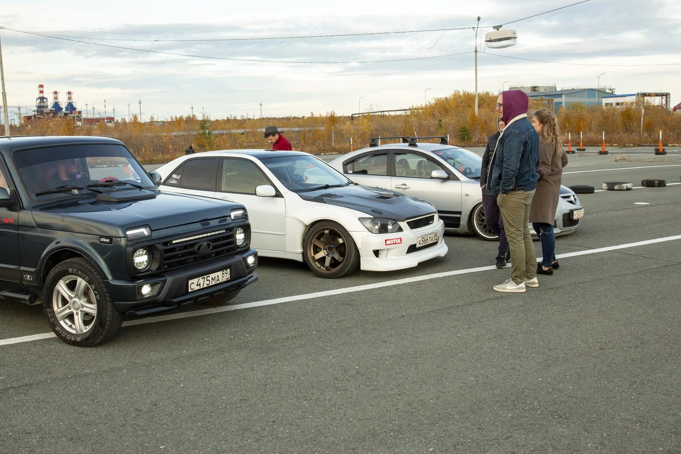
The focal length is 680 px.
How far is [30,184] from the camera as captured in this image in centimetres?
586

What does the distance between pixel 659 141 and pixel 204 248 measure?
140ft

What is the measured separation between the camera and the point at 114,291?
17.0 feet

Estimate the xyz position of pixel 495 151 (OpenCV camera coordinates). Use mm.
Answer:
(1610, -787, 7108)

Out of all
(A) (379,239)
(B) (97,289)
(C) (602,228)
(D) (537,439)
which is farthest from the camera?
(C) (602,228)

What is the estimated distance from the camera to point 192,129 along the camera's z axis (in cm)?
6396

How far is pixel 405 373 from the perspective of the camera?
4797mm

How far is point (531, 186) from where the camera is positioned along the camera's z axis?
7.03 meters

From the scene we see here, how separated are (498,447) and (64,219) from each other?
3.79m

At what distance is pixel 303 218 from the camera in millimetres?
8027

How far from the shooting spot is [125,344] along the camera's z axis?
553 cm

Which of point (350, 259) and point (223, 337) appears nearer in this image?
point (223, 337)

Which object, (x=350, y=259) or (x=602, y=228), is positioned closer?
(x=350, y=259)

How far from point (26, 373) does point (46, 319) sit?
60.3 inches

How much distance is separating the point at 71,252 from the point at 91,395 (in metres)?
1.52

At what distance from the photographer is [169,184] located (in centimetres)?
911

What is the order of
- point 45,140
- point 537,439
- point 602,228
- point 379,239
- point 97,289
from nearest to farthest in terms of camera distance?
point 537,439 < point 97,289 < point 45,140 < point 379,239 < point 602,228

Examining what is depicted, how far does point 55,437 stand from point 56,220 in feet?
7.29

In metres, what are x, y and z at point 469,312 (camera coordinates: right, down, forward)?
(1.20, 0.80, 6.37)

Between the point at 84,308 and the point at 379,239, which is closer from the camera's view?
the point at 84,308

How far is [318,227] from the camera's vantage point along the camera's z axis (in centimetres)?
794

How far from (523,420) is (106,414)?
252 cm

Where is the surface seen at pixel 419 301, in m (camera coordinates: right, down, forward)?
(0.79, 0.74, 6.80)
